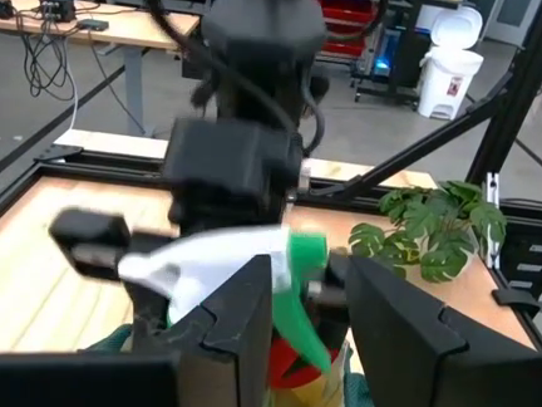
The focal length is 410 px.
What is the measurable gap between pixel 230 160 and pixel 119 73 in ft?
12.513

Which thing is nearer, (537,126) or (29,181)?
(29,181)

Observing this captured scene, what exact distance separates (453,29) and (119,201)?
3736 millimetres

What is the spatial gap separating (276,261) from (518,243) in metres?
0.700

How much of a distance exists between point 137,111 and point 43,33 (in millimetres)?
838

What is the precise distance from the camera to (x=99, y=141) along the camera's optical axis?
0.776 metres

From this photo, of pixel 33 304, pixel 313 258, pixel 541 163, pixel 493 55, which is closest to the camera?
pixel 313 258

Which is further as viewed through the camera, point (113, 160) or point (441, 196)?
point (113, 160)

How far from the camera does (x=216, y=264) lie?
177 millimetres

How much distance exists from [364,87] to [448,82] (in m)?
0.749

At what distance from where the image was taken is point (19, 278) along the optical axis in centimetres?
48.6

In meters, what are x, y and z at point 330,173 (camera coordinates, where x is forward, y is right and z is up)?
(0.800, 0.117, 0.058)

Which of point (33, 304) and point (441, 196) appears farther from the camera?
point (441, 196)

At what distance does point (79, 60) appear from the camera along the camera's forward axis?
12.238 ft

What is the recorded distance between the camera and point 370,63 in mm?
3918

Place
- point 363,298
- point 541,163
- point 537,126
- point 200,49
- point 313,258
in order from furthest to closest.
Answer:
point 537,126, point 541,163, point 200,49, point 313,258, point 363,298

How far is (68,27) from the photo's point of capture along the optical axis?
5.937 ft

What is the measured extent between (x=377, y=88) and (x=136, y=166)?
3523 mm

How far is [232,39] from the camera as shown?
205 millimetres

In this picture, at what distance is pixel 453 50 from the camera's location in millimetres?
3568

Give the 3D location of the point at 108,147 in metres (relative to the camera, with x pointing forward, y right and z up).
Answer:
(0.762, -0.304, 0.104)

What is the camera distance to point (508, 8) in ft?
16.001

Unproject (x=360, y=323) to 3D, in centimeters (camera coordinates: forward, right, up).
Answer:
(9.0, 2.0, -2.7)
